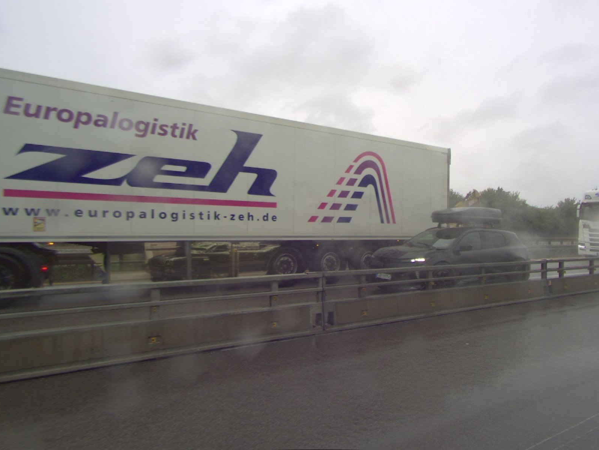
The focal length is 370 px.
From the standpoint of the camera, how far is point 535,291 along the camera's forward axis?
26.6 feet

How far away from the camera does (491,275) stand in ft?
27.2

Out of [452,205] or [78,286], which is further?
[452,205]

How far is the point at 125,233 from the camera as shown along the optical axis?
754 cm

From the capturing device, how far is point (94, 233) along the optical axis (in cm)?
727

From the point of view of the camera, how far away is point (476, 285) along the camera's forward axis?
7.00 meters

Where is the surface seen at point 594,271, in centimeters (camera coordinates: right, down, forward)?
(772, 117, 920)

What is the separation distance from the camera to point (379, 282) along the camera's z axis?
5814 millimetres

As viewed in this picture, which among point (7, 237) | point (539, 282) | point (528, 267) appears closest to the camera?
point (7, 237)

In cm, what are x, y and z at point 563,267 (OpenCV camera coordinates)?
(627, 98, 840)

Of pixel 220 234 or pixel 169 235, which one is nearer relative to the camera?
pixel 169 235

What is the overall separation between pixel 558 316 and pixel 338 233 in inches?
221

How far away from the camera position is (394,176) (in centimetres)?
1081

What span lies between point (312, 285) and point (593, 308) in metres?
8.35

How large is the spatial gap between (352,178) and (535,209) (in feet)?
221

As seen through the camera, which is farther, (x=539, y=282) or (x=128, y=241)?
(x=539, y=282)

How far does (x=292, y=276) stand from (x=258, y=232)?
12.6ft

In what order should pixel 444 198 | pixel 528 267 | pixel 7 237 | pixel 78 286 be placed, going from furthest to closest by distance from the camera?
pixel 444 198, pixel 528 267, pixel 7 237, pixel 78 286

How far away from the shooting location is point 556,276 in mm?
8466

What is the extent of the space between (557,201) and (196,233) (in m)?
82.5

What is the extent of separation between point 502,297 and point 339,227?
424 cm

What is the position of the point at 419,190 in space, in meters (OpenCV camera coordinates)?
(3.74, -1.02, 11.25)

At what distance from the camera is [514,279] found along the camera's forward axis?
25.3 ft
